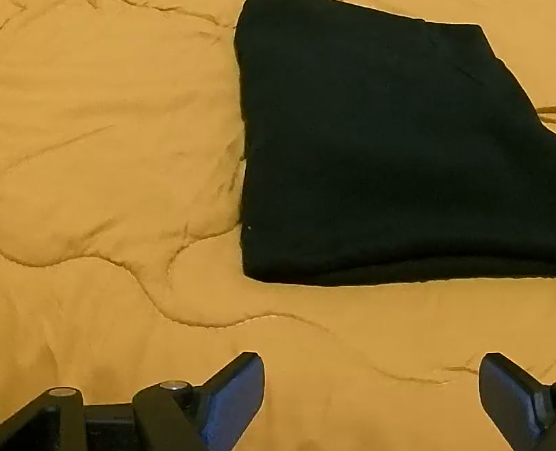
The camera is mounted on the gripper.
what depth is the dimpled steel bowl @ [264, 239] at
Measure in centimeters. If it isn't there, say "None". None
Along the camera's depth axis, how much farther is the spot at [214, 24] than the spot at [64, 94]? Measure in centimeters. 11.5
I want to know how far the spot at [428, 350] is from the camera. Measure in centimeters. 29.3
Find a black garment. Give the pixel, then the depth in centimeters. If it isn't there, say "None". [403, 147], 39.0 cm
